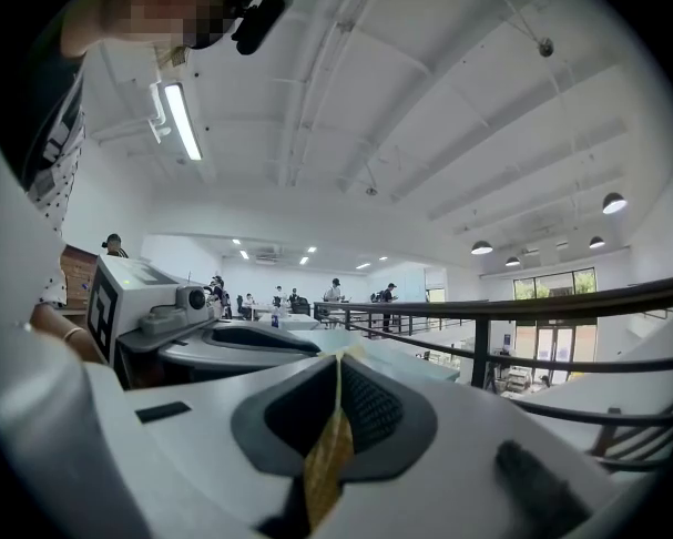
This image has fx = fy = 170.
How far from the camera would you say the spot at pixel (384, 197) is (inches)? 154.1 inches
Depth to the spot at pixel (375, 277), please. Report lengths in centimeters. 550.8 centimeters
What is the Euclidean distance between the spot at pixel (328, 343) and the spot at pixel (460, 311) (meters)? 0.825 meters
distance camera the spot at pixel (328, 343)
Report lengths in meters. 1.080 meters
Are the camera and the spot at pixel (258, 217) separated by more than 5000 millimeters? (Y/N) N
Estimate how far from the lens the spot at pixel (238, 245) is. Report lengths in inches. 191.9 inches
